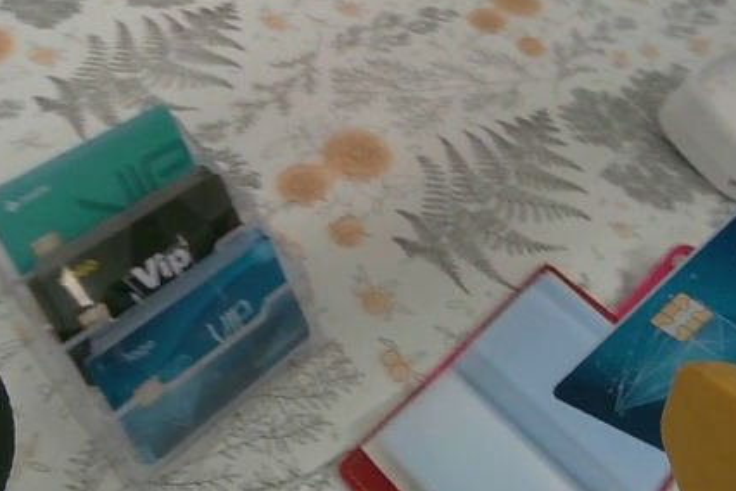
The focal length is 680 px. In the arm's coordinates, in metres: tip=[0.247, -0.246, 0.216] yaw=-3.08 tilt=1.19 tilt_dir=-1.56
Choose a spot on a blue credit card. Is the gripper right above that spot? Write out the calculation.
Blue credit card: at (717, 320)
Where the gripper would land: below the image
Offset right in the image ≈ 0.079 m
Offset up in the image ≈ 0.027 m
Image right, in the arm's axes = (cos(yaw), sin(yaw)) = (cos(-3.08), sin(-3.08)) = (-0.998, -0.062)
Image up, in the arm's axes = (-sin(yaw), cos(yaw)) = (0.062, -0.998)
Move = offset right × image right + offset up × image up = 0.079 × (-0.998, -0.062) + 0.027 × (0.062, -0.998) = (-0.077, -0.032) m
New position = tip + move = (0.247, -0.246) + (-0.077, -0.032) = (0.170, -0.278) m
Length of the move = √((-0.077)² + (-0.032)²) = 0.083 m
Lined up (within 0.02 m)? 0.083 ≥ 0.02, so no
